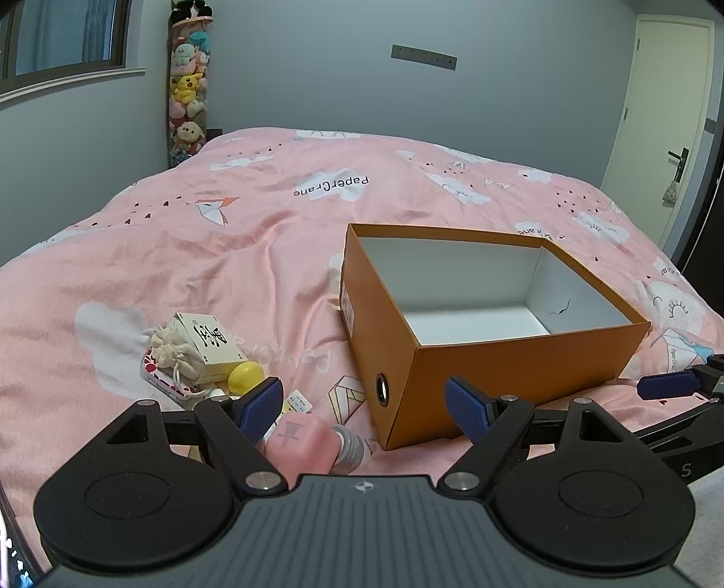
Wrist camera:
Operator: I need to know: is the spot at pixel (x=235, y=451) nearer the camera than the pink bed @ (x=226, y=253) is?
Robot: Yep.
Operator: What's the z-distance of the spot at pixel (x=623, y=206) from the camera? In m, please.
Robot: Close to 1.949 metres.
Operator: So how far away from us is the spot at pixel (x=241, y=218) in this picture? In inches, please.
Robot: Maybe 21.4 inches.
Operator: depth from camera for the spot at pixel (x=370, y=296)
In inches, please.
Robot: About 11.3 inches.
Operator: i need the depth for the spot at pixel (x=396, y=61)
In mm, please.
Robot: I'd estimate 1741 millimetres.
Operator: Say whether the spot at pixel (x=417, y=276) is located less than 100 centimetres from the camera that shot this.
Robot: Yep.
